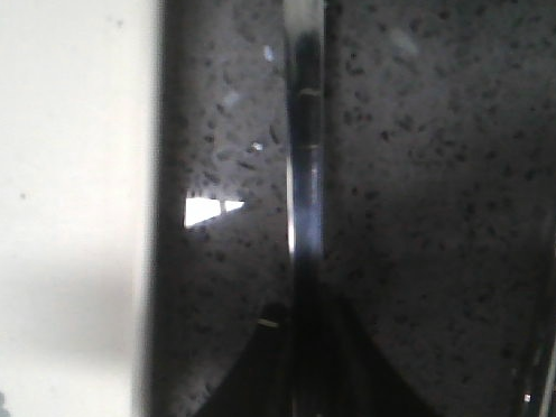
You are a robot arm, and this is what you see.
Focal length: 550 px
### Answer this for the image: point (x=241, y=411) closer to the camera than point (x=10, y=31)? Answer yes or no.
Yes.

### Answer this for the image: point (x=324, y=396) closer to the camera than point (x=386, y=132)? Answer yes or no.
Yes.

### I want to know how far point (x=324, y=396) is from point (x=386, y=132). Measure in inches. No need to be exact.
About 2 in.

### Tell me how far into the scene point (x=53, y=145) sits, measured from the camera. Measure in inches. No need to be exact.
About 5 in.

### Judging from the image, how far is point (x=241, y=411) from point (x=455, y=193)? Measure in inches. No need to be exact.
About 3 in.

### How far away does point (x=339, y=183) sit from the point where this was shot? Measure in inches. No need to be exact.
About 5 in.

### the depth at point (x=455, y=193)? Measure in inches. No need to be exact.
About 5 in.

